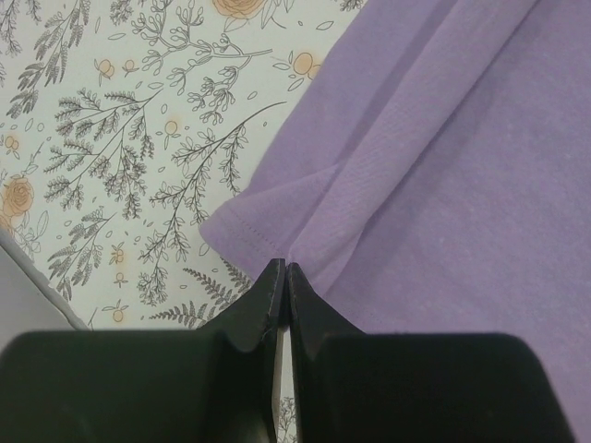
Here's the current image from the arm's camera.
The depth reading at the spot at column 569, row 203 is 0.179 m.
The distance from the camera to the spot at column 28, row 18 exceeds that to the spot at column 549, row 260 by 0.083 m.
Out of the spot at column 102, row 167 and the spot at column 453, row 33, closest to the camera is the spot at column 453, row 33.
